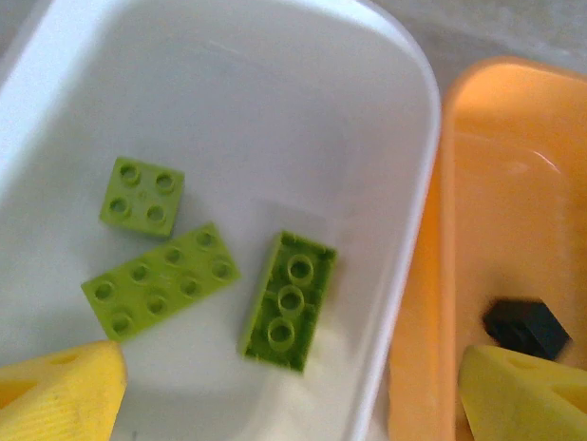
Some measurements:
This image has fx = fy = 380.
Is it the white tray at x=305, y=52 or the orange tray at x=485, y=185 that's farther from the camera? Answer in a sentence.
Measured from the camera, the farther of the white tray at x=305, y=52 and the orange tray at x=485, y=185 is the orange tray.
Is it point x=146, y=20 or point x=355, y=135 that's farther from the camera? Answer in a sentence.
Measured from the camera, the farther of point x=146, y=20 and point x=355, y=135 is point x=355, y=135.
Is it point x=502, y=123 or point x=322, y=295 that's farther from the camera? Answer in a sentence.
Measured from the camera, the farther of point x=502, y=123 and point x=322, y=295 is point x=502, y=123.
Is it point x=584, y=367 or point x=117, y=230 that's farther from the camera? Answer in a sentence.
Measured from the camera, the farther of point x=584, y=367 and point x=117, y=230 is point x=584, y=367.
